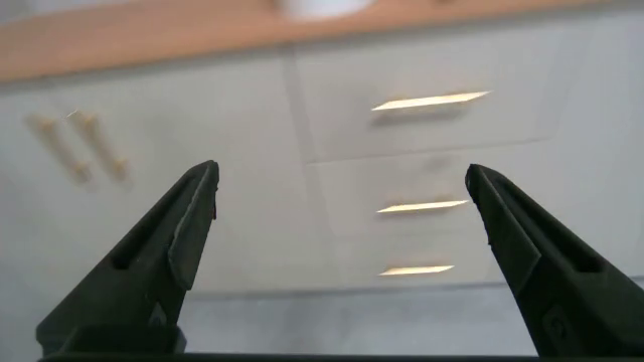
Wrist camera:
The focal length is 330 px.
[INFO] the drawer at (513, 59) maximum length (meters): 0.411
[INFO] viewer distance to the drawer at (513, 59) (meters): 0.475
